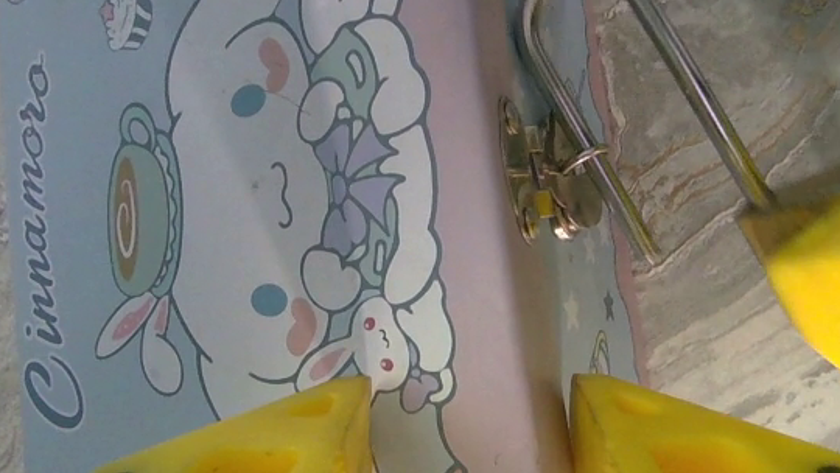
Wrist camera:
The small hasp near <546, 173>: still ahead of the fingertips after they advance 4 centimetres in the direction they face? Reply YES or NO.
NO

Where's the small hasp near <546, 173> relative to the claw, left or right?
right

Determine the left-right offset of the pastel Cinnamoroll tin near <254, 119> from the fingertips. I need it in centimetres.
3.8 centimetres to the left

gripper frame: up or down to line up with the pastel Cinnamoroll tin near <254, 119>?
up

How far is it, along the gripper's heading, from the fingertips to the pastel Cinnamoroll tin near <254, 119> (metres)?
about 0.033 metres

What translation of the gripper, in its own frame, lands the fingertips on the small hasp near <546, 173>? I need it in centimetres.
1.3 centimetres to the right, 3.0 centimetres up, 2.0 centimetres forward

